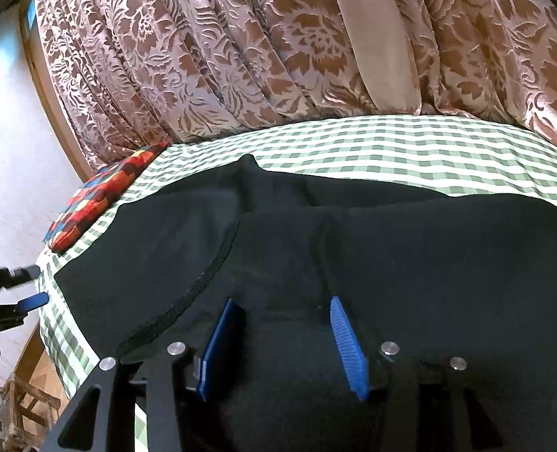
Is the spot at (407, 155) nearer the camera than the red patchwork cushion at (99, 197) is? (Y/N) Y
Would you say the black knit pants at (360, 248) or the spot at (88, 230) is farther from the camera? the spot at (88, 230)
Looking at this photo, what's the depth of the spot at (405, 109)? 35.3 cm
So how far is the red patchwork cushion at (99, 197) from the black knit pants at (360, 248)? 59.4 cm
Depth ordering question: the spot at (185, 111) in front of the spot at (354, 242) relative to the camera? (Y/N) N
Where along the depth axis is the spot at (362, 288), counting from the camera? 11.7 cm
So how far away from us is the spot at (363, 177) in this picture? 23.1 cm
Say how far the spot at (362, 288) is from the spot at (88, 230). 58.0 cm
